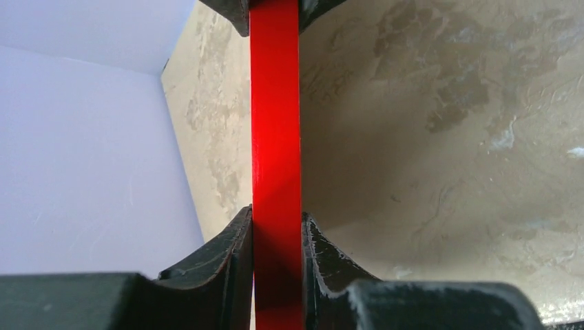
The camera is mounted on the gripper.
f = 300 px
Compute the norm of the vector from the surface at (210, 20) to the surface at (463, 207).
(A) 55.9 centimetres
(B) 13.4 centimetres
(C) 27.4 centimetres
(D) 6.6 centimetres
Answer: A
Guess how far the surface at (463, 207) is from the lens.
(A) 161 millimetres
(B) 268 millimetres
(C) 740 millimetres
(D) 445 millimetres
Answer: B
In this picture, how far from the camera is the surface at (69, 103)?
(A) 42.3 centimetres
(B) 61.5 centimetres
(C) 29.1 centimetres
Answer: B
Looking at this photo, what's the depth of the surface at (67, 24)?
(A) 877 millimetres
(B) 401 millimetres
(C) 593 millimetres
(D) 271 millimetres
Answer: C
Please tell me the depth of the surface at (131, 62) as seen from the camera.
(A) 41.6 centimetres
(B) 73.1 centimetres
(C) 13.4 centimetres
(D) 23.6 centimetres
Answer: B
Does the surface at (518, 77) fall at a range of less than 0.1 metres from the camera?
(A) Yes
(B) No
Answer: B
